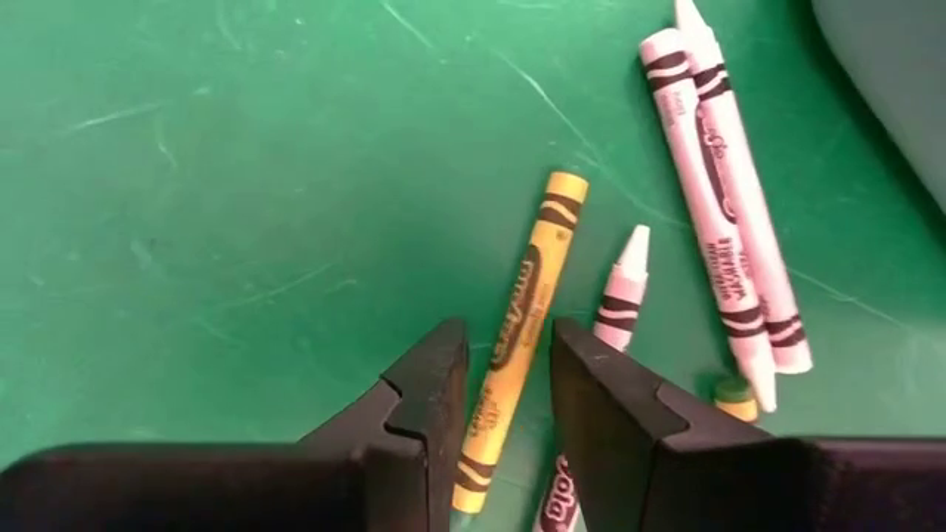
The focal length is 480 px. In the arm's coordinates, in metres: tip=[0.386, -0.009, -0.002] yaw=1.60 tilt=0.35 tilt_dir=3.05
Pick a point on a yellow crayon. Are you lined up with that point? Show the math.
Yellow crayon: at (550, 241)
Where the gripper would land: (514, 346)
Gap right in the image ≈ 0.008 m
Gap up in the image ≈ 0.024 m
Image right, in the arm's axes = (cos(yaw), sin(yaw)) = (cos(1.60), sin(1.60)) = (-0.029, 1.000)
Image up, in the arm's axes = (-sin(yaw), cos(yaw)) = (-1.000, -0.029)
Move = gap right · image right + gap up · image up = 0.008 · (-0.029, 1.000) + 0.024 · (-1.000, -0.029) = (-0.024, 0.007) m
New position = tip + move = (0.386, -0.009) + (-0.024, 0.007) = (0.362, -0.002) m
Length of the move = √((-0.024)² + 0.007²) = 0.025 m
Lined up (within 0.02 m)? 0.025 ≥ 0.02, so no
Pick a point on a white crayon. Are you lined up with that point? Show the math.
White crayon: at (661, 49)
Where the gripper would land: (514, 346)
Gap right in the image ≈ 0.033 m
Gap up in the image ≈ 0.067 m
Image right, in the arm's axes = (cos(yaw), sin(yaw)) = (cos(1.60), sin(1.60)) = (-0.029, 1.000)
Image up, in the arm's axes = (-sin(yaw), cos(yaw)) = (-1.000, -0.029)
Move = gap right · image right + gap up · image up = 0.033 · (-0.029, 1.000) + 0.067 · (-1.000, -0.029) = (-0.068, 0.031) m
New position = tip + move = (0.386, -0.009) + (-0.068, 0.031) = (0.318, 0.022) m
Length of the move = √((-0.068)² + 0.031²) = 0.075 m
Lined up (within 0.02 m)? 0.075 ≥ 0.02, so no
